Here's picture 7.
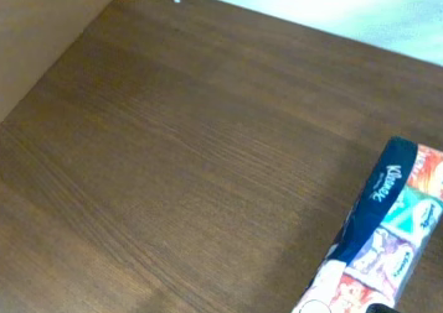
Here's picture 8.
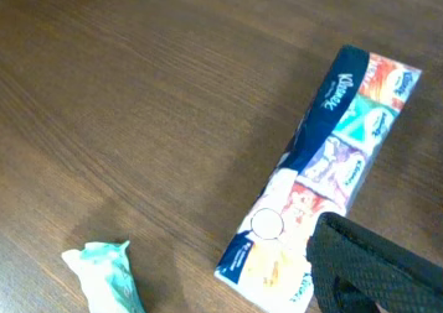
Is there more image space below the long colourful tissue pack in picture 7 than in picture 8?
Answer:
No
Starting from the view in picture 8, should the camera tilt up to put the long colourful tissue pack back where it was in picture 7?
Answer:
Yes
